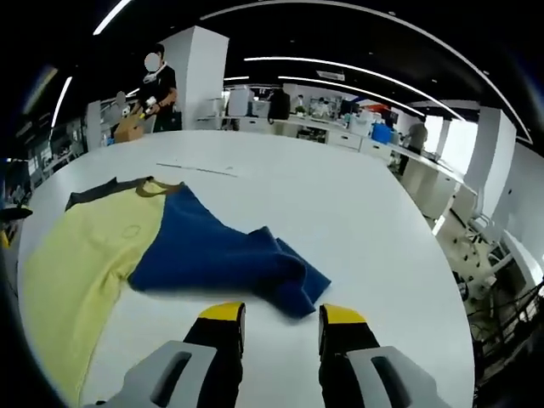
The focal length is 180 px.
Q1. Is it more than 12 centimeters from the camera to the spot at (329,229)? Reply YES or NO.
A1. YES

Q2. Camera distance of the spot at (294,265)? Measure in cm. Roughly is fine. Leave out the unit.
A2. 15

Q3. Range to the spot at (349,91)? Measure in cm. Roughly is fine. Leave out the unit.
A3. 436

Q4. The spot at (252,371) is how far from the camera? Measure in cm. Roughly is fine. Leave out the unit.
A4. 10

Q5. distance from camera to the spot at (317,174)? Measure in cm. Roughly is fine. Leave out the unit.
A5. 44

